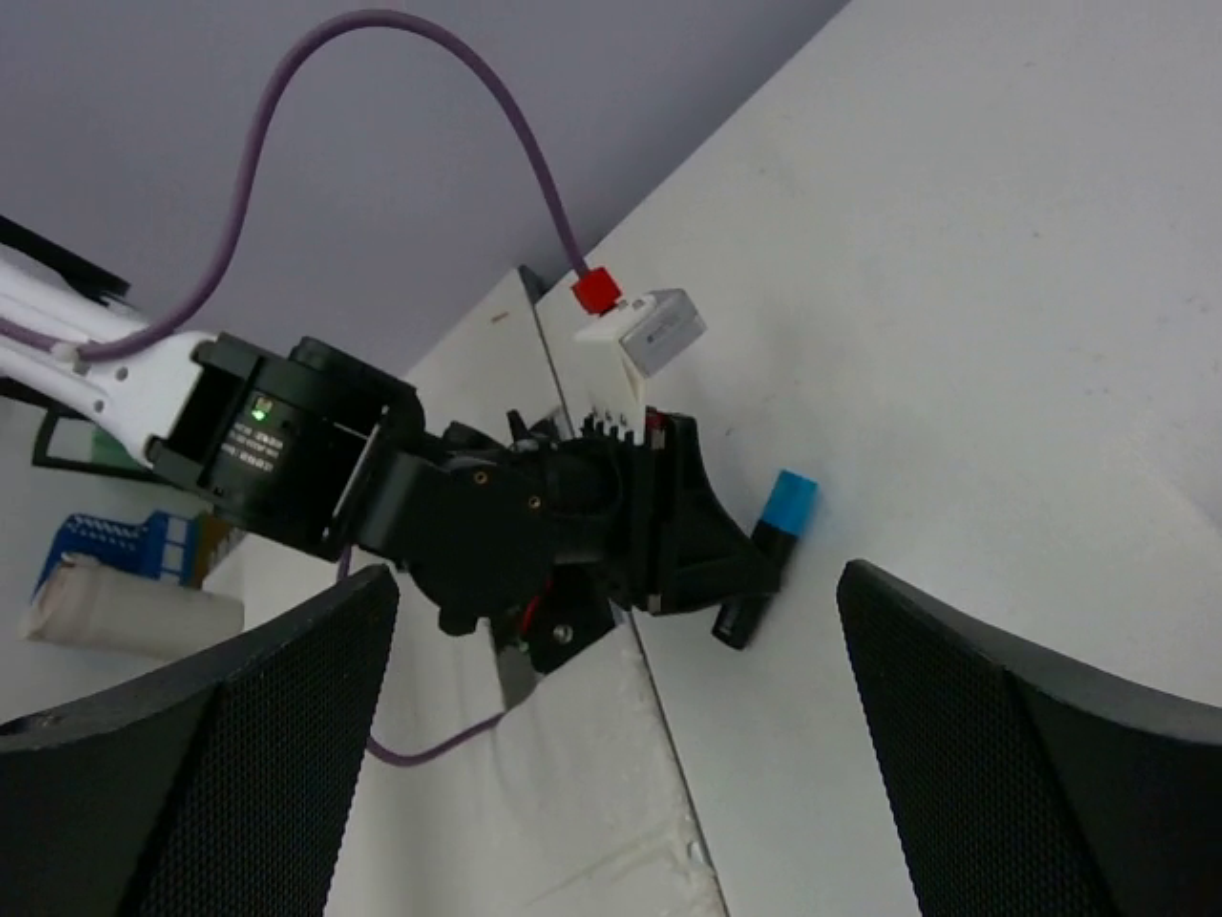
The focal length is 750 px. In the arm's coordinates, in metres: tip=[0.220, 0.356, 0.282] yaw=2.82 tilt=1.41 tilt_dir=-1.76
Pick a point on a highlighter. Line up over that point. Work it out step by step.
Highlighter: pixel (779, 512)
Where the gripper would land: (1012, 726)
Offset right in the image ≈ -0.088 m
Offset up in the image ≈ 0.120 m
Image right, in the arm's axes = (cos(yaw), sin(yaw)) = (cos(2.82), sin(2.82)) = (-0.949, 0.316)
Image up, in the arm's axes = (-sin(yaw), cos(yaw)) = (-0.316, -0.949)
Move = offset right · image right + offset up · image up = -0.088 · (-0.949, 0.316) + 0.120 · (-0.316, -0.949) = (0.046, -0.142) m
Goal = tip + move = (0.220, 0.356) + (0.046, -0.142) = (0.266, 0.214) m
Length of the move = √(0.046² + (-0.142)²) = 0.149 m
Lined up to begin with (within 0.02 m)? 0.149 ≥ 0.02, so no
